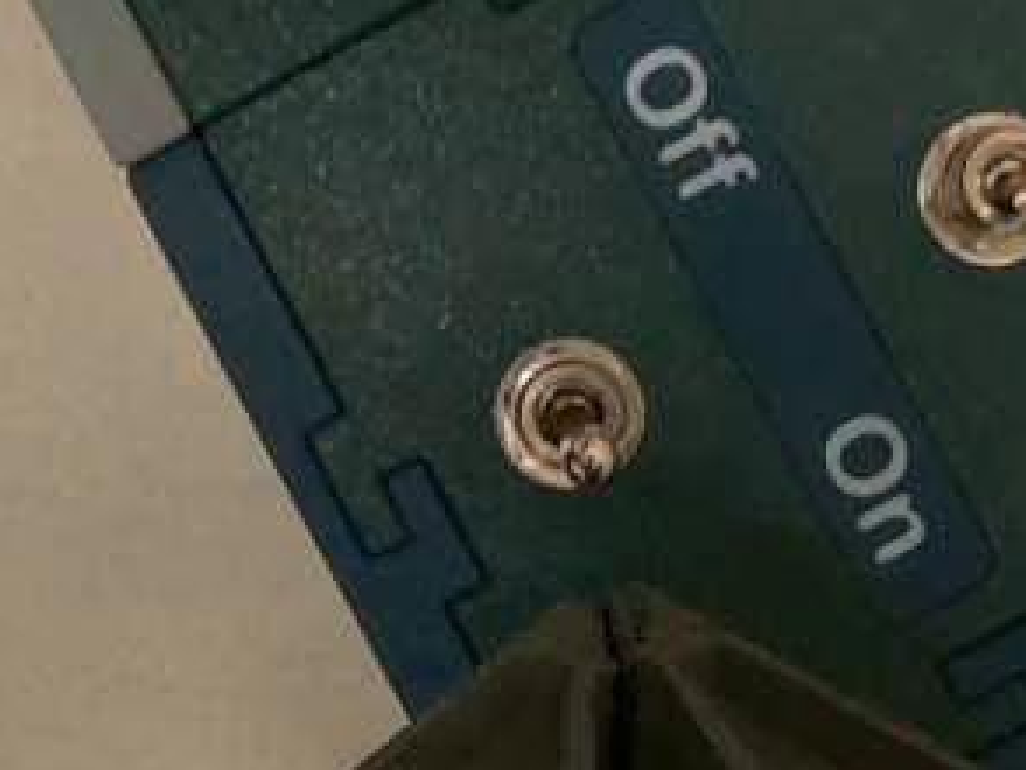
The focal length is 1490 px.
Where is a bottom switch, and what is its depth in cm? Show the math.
Pixel: (576, 414)
Edges: (569, 337), (569, 491)
Size in pixels = 491 − 337 = 154 px
Physical size ≈ 1.7 cm
Depth = focal length × physical size ÷ size in pixels = 1490 × 1.7 ÷ 154 = 16.4 cm
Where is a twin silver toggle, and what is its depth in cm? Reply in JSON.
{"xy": [992, 190], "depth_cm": 16.3}
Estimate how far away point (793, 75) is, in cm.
16.6
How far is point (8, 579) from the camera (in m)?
0.174
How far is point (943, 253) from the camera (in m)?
0.165
